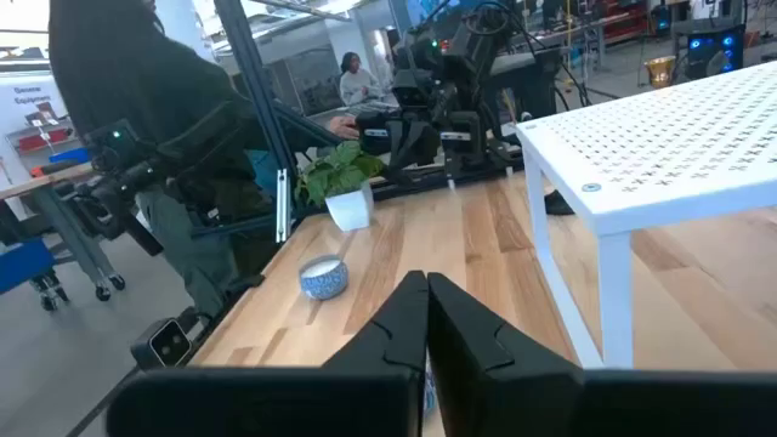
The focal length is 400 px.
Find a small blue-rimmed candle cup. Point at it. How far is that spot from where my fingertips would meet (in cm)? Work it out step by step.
Where the fingertips would meet: at (426, 288), depth: about 10.9 cm
Small blue-rimmed candle cup: at (324, 272), depth: about 47.9 cm
Forward = object depth - fingertip depth = 47.9 - 10.9 = 37.0 cm
Right of the fingertips: about -8.7 cm
Down from the fingertips: about 4.4 cm
Total distance = sqrt(forward^2 + right^2 + down^2) = sqrt(37.0^2 + (-8.7)^2 + 4.4^2) = 38.3 cm
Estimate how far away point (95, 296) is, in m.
2.78
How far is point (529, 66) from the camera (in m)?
1.09
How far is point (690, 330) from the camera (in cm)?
29.9
